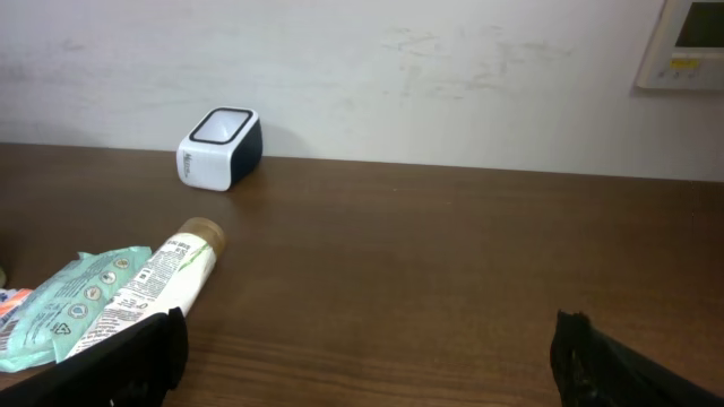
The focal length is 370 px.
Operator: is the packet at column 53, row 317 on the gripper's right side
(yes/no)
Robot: no
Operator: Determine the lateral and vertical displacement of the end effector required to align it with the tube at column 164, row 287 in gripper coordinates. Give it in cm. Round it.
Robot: left: 16 cm; down: 12 cm
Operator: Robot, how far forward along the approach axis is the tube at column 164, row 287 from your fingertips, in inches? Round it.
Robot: approximately 7 in
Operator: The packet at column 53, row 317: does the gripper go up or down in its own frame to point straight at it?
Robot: down
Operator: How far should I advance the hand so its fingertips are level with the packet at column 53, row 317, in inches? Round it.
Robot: approximately 5 in
